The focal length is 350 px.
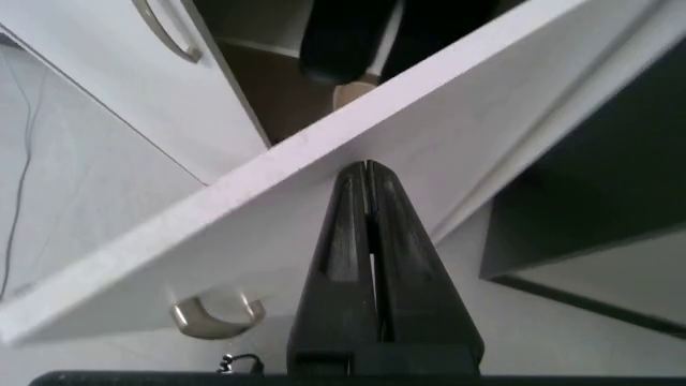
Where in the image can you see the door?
(450, 118)

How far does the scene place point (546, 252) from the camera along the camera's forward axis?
56.7 cm
